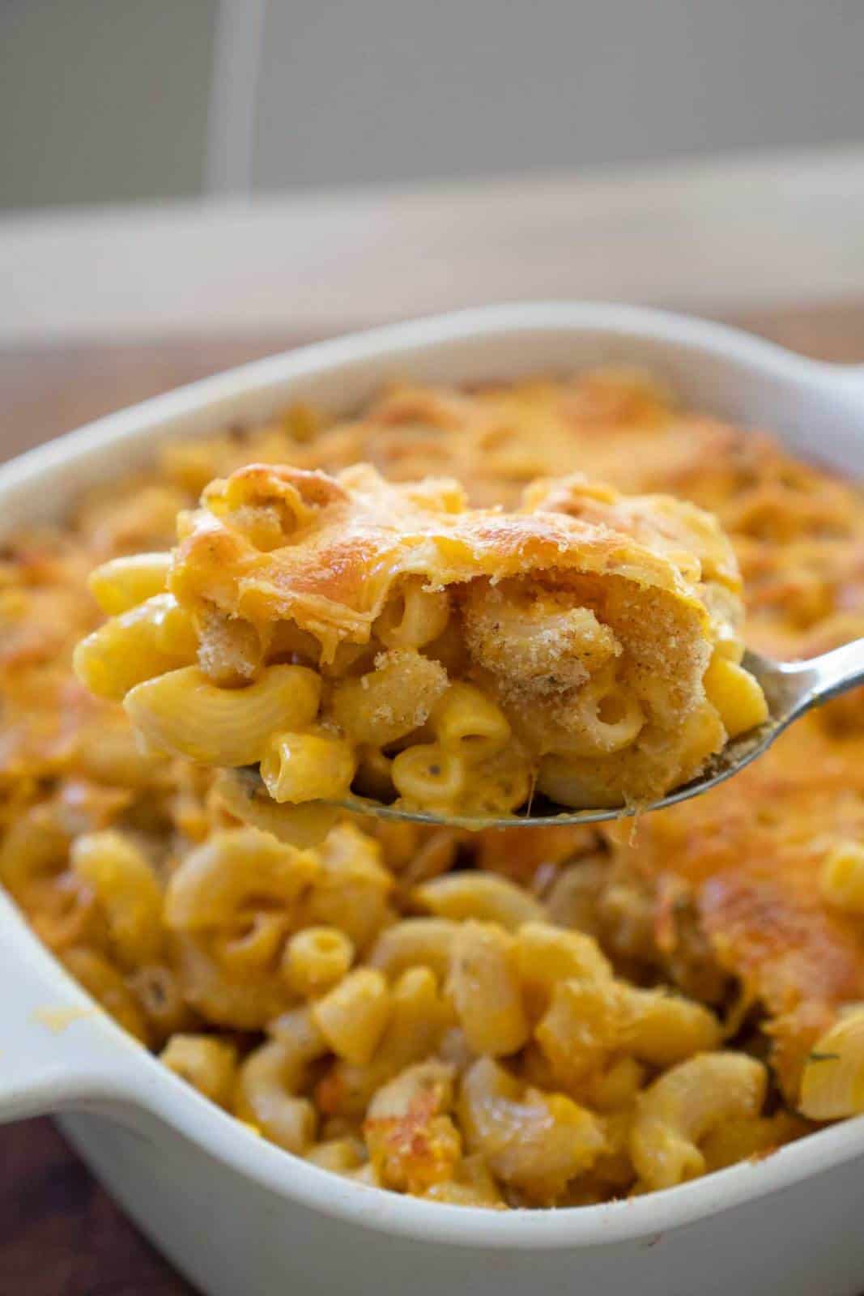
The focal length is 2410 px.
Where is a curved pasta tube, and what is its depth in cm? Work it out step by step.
Location: (222, 713)
Opposite edges: (131, 718), (317, 703)
Size in the image = sqrt((317 - 131)^2 + (718 - 703)^2) = 187 px
True size: about 2.6 cm
Depth = focal length * true size / size in the image = 2410 * 2.6 / 187 = 33.5 cm
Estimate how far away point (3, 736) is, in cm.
42.5
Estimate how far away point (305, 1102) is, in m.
0.38
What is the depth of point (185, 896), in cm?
38.8
